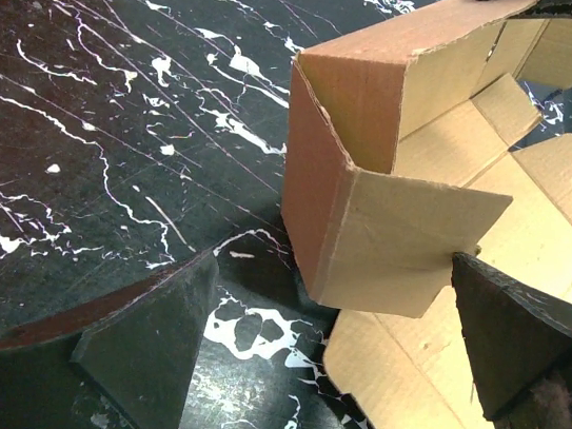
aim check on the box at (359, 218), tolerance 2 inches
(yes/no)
Yes.
